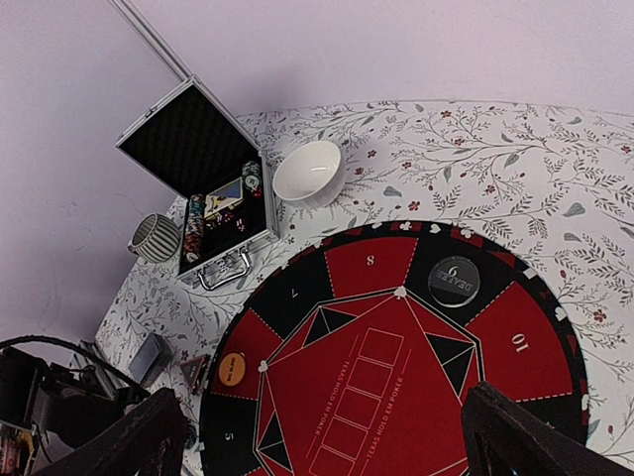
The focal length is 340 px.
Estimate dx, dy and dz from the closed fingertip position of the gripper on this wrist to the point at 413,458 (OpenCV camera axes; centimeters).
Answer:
(9.3, 16.8, 18.3)

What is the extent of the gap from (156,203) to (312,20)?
1.971ft

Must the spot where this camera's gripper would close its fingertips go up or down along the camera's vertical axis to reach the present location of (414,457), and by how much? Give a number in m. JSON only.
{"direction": "down", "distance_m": 0.167}

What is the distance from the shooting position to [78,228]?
2.206ft

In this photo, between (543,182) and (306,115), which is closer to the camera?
(543,182)

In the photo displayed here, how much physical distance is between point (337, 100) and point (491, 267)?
47.9cm

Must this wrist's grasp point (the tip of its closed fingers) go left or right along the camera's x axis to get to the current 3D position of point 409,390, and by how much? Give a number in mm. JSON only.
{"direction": "right", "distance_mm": 94}

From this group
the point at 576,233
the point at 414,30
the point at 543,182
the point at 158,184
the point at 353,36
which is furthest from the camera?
the point at 158,184

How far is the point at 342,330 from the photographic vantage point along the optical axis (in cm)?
39.7

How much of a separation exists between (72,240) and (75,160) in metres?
0.191

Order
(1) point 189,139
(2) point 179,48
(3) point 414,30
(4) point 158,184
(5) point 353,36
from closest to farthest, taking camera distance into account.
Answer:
(3) point 414,30
(5) point 353,36
(1) point 189,139
(2) point 179,48
(4) point 158,184

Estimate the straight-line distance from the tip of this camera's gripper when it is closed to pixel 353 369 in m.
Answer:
0.290

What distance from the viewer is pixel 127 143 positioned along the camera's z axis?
1.760 feet

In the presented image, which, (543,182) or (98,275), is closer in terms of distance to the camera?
(543,182)

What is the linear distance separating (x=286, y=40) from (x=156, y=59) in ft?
1.326

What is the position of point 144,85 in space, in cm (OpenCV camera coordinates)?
(-44.6, -38.4, 72.9)

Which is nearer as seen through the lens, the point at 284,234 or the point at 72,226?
the point at 284,234

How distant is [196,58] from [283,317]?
2.209ft

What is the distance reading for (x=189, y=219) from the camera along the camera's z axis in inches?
24.78

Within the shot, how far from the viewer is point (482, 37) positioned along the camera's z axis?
0.389m

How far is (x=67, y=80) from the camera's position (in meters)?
0.574

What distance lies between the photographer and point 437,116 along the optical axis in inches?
20.42

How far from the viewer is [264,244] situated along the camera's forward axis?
543 millimetres

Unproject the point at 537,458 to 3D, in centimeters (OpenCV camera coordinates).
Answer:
(4.8, 4.9, 5.2)

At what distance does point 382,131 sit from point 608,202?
0.380 meters

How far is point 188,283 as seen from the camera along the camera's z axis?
0.589 metres

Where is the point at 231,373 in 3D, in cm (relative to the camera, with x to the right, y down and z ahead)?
(-12.1, 19.0, 43.3)
